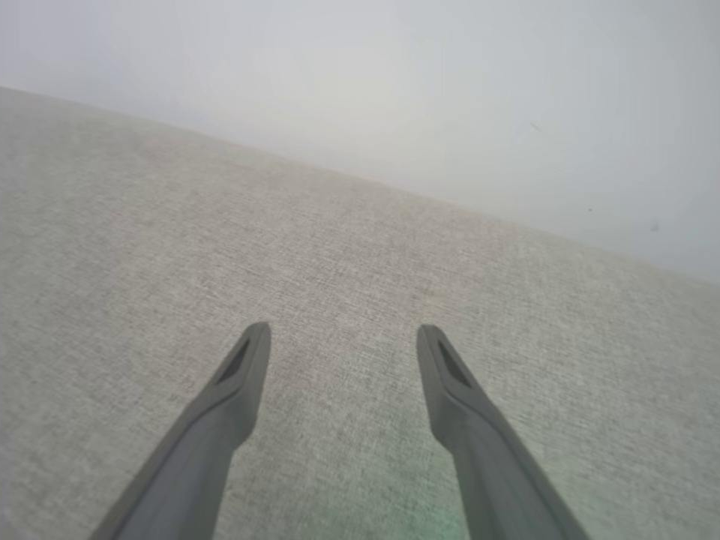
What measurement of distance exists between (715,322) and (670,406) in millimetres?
85

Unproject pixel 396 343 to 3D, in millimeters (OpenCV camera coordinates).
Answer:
(15, 30, 155)

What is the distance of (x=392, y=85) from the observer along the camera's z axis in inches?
14.29

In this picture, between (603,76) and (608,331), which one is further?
(603,76)

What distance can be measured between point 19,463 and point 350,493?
0.101 meters

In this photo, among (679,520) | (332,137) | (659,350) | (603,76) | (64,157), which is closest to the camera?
(679,520)

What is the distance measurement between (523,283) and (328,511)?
0.146 m

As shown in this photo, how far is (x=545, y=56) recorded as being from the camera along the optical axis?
317mm

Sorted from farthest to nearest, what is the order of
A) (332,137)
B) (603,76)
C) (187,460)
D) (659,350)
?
(332,137) → (603,76) → (659,350) → (187,460)

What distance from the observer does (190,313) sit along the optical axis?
0.151m

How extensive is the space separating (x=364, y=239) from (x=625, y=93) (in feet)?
0.910

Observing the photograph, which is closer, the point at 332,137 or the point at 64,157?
the point at 64,157

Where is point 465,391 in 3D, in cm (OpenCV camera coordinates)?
(2.3, 2.6, 8.2)

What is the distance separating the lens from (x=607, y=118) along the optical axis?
332 mm

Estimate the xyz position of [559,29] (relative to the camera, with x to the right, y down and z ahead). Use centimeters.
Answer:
(16.0, -19.3, 30.3)

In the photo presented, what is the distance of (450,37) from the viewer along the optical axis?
0.326 meters

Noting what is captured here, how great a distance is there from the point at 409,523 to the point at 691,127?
38.8cm

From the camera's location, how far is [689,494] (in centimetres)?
12.8

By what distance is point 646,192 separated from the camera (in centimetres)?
36.1

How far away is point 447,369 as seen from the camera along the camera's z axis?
89mm

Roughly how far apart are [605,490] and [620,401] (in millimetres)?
41

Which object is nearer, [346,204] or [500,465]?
[500,465]

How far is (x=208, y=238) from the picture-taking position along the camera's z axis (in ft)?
0.616
